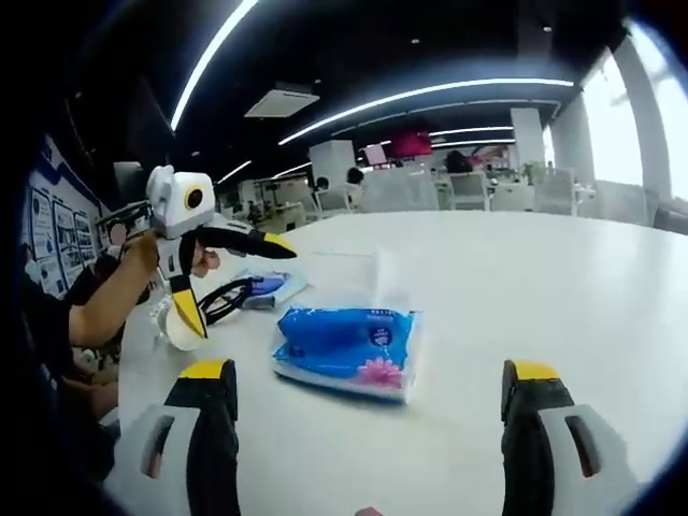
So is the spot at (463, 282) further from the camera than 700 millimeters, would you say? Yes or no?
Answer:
No
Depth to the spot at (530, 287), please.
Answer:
27.7 centimeters
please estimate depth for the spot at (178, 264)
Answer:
17.0 centimeters
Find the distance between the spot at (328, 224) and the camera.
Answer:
107.2 centimeters
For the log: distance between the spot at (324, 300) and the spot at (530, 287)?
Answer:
32.1 centimeters
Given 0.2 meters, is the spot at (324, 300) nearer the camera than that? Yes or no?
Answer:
No
